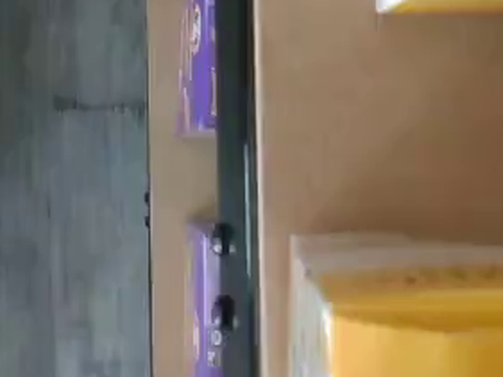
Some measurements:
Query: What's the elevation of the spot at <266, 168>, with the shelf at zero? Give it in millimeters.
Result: 0
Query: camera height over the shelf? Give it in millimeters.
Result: 255
